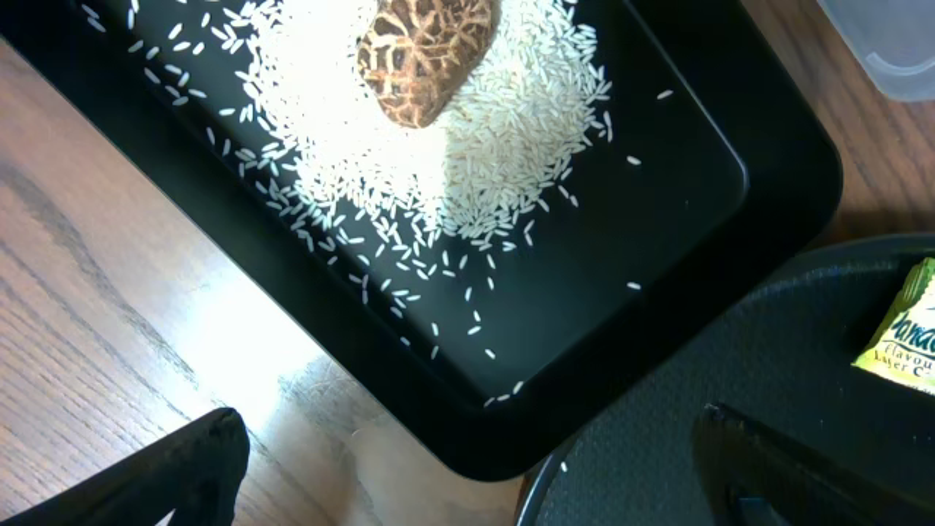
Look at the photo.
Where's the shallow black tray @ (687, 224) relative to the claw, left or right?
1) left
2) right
2
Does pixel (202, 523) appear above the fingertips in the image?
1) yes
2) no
2
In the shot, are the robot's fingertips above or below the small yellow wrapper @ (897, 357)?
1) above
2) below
2
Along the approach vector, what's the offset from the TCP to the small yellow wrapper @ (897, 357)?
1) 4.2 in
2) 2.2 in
1
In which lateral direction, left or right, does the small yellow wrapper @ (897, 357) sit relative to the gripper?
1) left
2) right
2
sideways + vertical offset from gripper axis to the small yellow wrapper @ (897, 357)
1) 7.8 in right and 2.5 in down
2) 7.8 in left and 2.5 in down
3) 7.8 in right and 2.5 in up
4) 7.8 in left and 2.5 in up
1
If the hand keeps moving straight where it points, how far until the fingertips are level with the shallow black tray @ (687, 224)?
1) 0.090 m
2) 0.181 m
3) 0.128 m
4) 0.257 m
3
